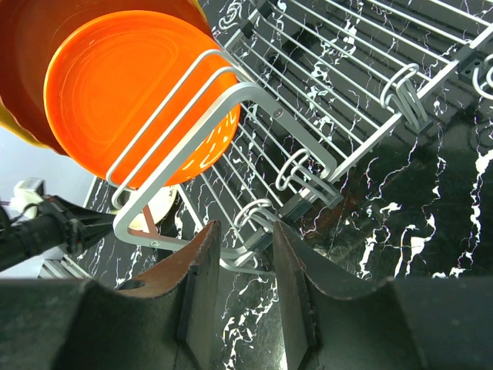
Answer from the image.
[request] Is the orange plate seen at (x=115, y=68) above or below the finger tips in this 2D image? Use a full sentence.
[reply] The orange plate seen at (x=115, y=68) appears above the finger tips in the 2D image.
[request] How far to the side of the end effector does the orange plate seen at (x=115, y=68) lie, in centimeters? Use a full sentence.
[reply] The sideways correction needed to align the end effector with the orange plate seen at (x=115, y=68) is 9.7 centimeters to the left.
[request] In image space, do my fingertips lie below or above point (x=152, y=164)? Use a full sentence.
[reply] In the photo, the fingertips are below point (x=152, y=164).
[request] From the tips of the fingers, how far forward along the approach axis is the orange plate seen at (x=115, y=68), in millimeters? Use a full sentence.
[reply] The remaining forward travel before the fingers are even with the orange plate seen at (x=115, y=68) is 131 millimeters.
